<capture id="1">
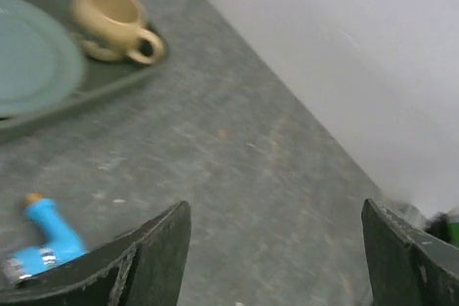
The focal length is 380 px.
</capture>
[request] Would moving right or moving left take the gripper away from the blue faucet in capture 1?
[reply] Right.
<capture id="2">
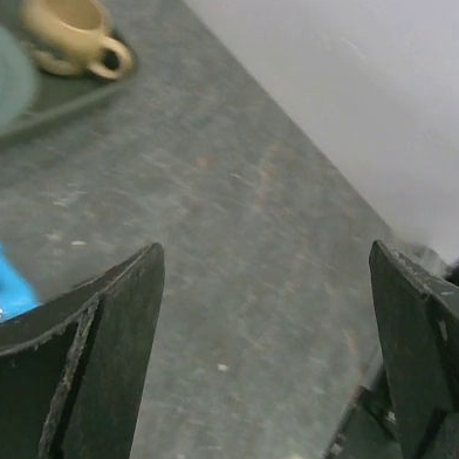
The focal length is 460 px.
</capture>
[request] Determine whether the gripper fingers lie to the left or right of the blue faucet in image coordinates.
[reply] Right.
